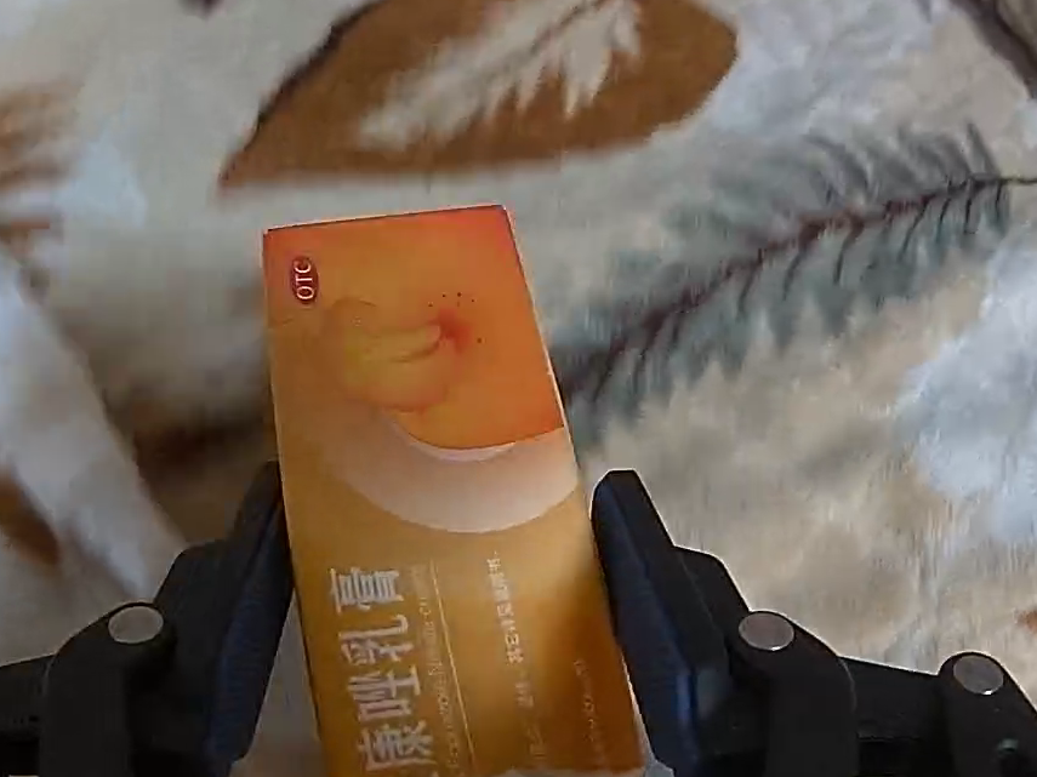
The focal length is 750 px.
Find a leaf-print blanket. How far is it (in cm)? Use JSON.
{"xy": [844, 287], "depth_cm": 17.4}
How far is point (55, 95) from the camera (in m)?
0.19
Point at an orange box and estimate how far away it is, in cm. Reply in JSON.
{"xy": [467, 675], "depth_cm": 9.2}
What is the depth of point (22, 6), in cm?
21.5
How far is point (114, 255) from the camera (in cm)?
16.6
